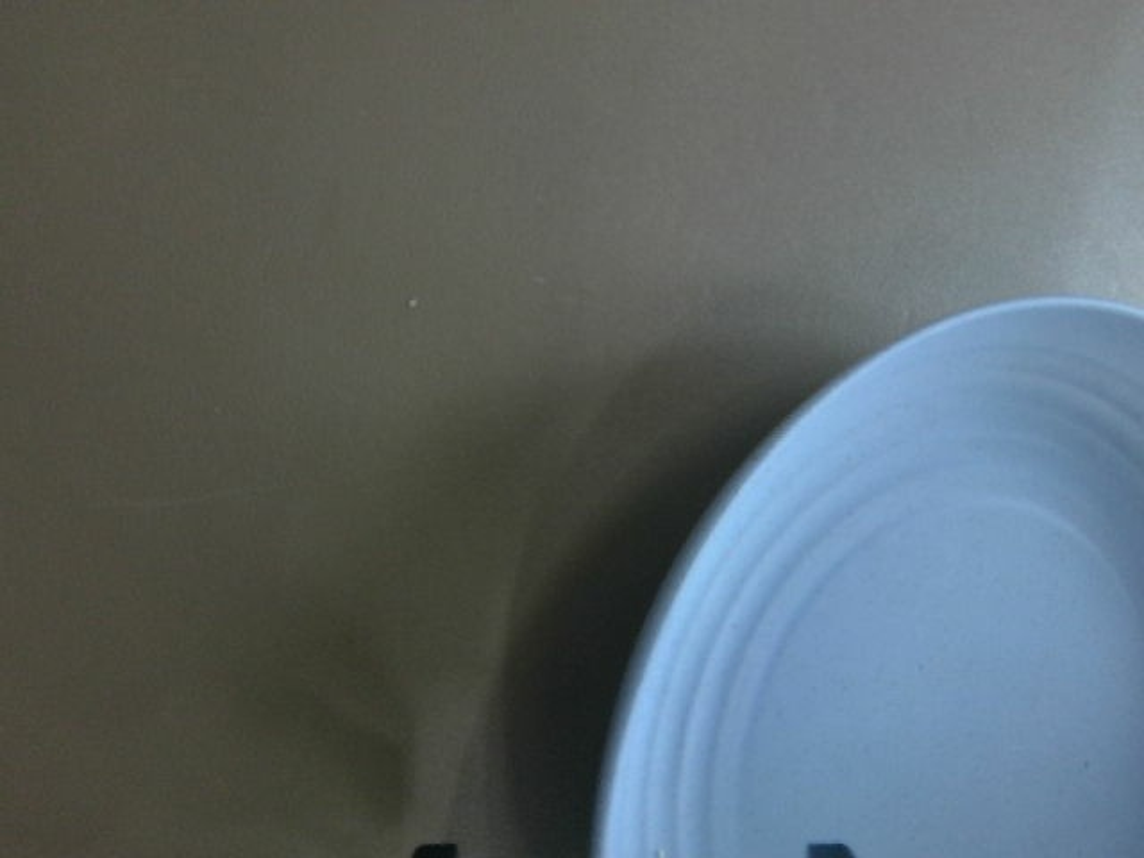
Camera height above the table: 160 millimeters
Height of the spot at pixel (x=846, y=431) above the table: 17 millimeters
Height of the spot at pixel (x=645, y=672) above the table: 16 millimeters
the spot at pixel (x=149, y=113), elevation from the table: 0 millimeters
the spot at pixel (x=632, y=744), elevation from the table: 15 millimeters
